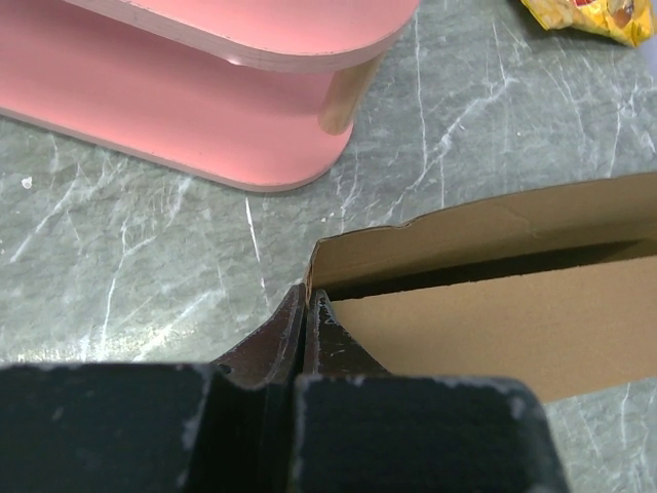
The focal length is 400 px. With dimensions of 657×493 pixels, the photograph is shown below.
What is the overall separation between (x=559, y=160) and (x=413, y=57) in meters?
0.22

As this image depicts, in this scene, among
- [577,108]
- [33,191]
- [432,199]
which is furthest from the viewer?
[577,108]

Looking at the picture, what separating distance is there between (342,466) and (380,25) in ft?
0.78

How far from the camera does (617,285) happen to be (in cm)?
21.3

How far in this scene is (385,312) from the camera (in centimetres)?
18.3

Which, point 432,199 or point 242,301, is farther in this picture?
point 432,199

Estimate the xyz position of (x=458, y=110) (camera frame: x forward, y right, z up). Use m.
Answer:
(0.468, 0.153, 0.162)

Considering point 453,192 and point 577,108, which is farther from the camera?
point 577,108

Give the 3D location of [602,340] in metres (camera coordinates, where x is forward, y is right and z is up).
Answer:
(0.205, 0.142, -0.047)

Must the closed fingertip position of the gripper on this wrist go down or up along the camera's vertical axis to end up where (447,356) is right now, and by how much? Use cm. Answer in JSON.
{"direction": "down", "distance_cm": 3.3}

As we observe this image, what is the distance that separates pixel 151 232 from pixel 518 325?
29.7cm

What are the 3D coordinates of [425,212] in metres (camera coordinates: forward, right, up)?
(0.421, 0.103, 0.039)

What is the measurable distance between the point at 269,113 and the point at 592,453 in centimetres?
45.6

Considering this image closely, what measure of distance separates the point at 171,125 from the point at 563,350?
0.34 metres

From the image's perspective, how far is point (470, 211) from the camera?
7.78 inches

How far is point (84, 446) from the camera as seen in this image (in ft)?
0.10

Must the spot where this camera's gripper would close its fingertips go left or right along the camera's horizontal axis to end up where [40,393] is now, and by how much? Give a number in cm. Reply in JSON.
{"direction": "left", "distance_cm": 1.8}

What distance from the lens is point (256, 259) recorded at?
366 mm

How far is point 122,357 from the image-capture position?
320 millimetres

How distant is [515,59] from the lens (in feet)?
1.69

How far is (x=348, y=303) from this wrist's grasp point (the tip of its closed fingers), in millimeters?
33

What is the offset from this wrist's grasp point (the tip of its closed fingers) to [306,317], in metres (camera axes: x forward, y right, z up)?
(-0.037, 0.000, -0.001)

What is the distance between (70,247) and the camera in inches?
13.08

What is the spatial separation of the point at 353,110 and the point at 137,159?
0.661 feet

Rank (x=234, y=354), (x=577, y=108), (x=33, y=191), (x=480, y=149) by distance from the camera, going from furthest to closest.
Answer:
(x=577, y=108), (x=480, y=149), (x=33, y=191), (x=234, y=354)

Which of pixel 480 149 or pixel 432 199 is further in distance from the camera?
pixel 480 149

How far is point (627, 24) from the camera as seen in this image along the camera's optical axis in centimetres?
54.7
